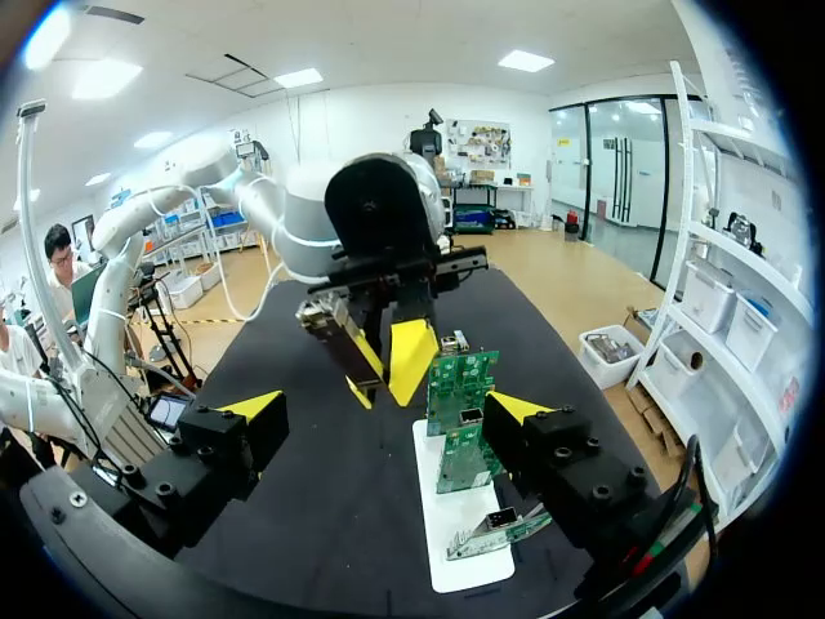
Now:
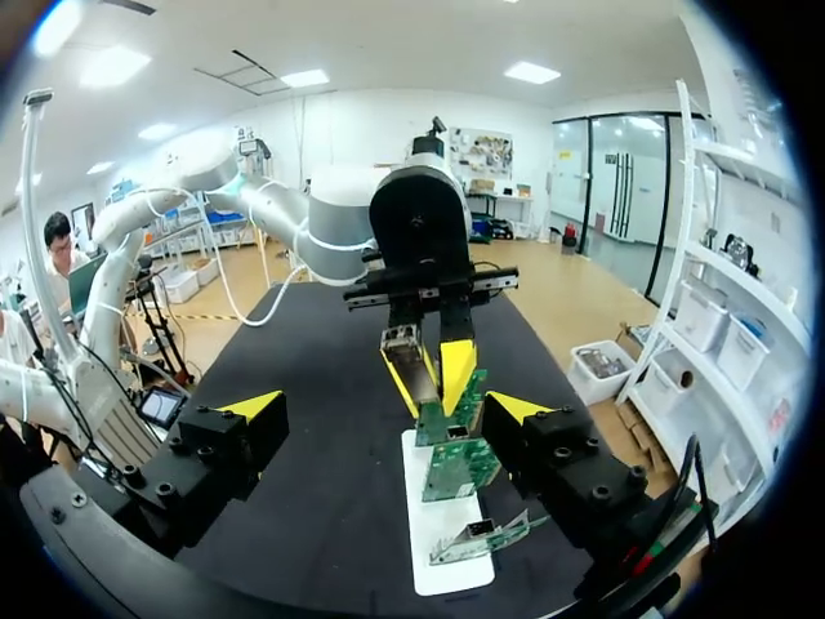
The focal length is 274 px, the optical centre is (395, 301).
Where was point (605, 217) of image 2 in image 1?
[606, 202]
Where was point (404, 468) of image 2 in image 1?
[416, 460]
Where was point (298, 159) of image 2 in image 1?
[296, 159]
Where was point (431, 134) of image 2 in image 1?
[427, 127]
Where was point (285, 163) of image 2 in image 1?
[283, 164]
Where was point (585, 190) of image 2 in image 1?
[585, 176]
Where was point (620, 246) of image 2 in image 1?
[623, 231]
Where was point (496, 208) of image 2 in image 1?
[497, 198]
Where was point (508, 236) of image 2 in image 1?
[510, 226]
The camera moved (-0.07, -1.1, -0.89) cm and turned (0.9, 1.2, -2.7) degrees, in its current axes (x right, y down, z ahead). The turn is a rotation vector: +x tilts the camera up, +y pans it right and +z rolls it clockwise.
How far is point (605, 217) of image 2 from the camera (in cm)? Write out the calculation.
Match in image 1: (606, 202)
Lens distortion: too large to triangulate
Depth ≈ 298.0 cm
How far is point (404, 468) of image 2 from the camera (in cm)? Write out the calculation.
Match in image 1: (416, 460)
Lens distortion: too large to triangulate
Depth ≈ 28.9 cm
